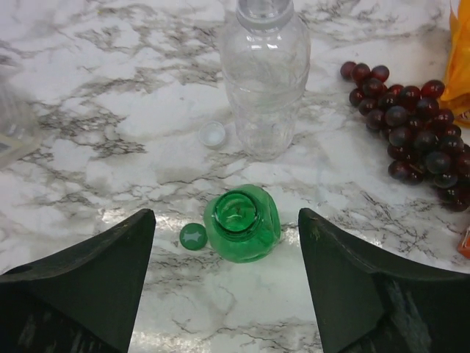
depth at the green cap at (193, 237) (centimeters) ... 30.9
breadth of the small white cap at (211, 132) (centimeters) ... 3.3
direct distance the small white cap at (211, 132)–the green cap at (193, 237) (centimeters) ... 12.5
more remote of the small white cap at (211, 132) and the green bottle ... small white cap
